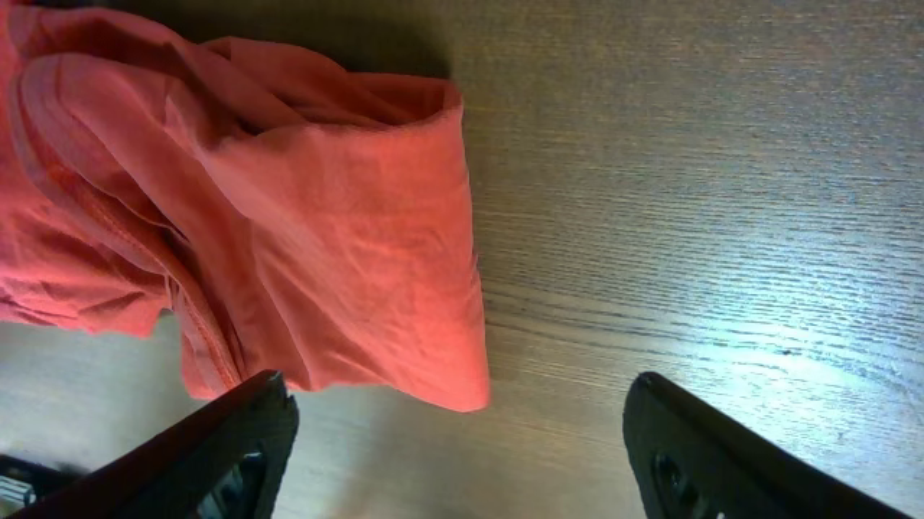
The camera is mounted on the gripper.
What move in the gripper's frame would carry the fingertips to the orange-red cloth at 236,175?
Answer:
8.7 centimetres to the left / 2.5 centimetres up / 10.5 centimetres forward.
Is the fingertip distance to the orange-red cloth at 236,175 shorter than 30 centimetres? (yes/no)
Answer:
Yes.
